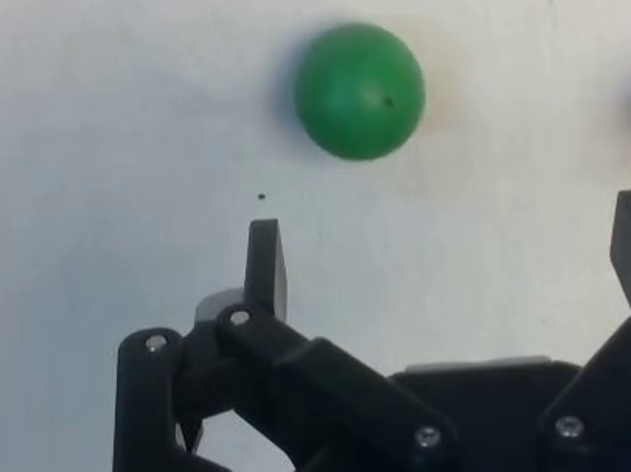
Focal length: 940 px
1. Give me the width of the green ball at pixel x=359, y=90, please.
4.4 centimeters
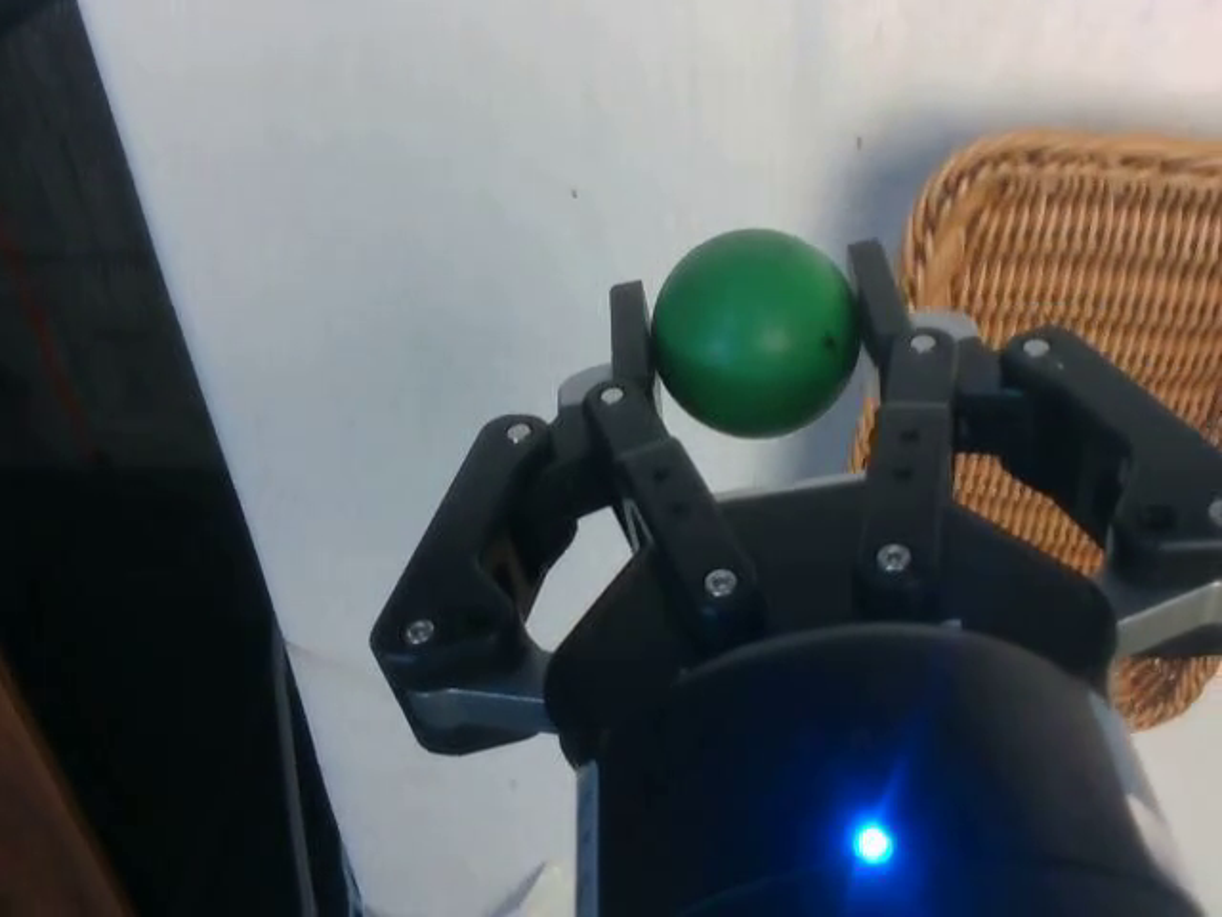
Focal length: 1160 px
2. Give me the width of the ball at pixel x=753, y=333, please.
3.6 centimeters
